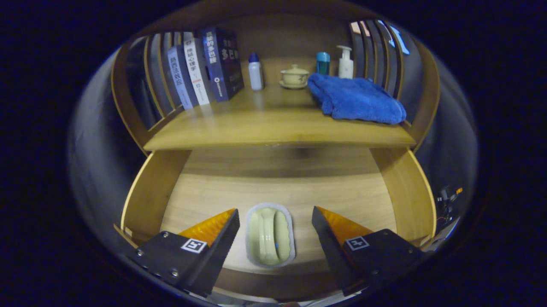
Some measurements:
Comparing the small white bottle at (255,72) with the folded blue towel at (357,100), the nearer to the camera is the folded blue towel.
The lidded ceramic cup at (294,76) is more remote from the camera than the countertop at (273,123) by 8.6 cm.
Along the camera's viewing axis, the teal bottle at (323,63) is 27.4 cm out.
The vector from the small white bottle at (255,72) to the countertop at (273,123) has a length of 21.7 cm.
The camera depth at the spot at pixel (356,187) is 26.3 cm.
The distance between the lens and the spot at pixel (180,222) is 21.3 cm.
From the viewpoint of this photo, the spot at pixel (236,89) is 34.7 cm away.
The spot at pixel (276,153) is at a depth of 34.6 cm.
